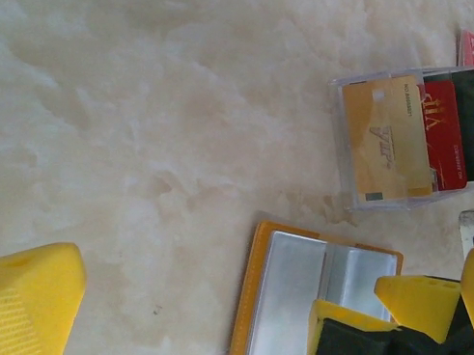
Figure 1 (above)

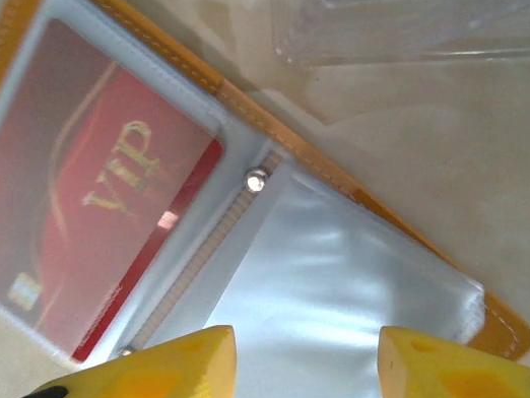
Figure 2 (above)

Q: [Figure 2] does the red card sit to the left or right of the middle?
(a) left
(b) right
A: (a) left
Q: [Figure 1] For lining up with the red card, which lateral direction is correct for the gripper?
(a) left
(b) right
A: (b) right
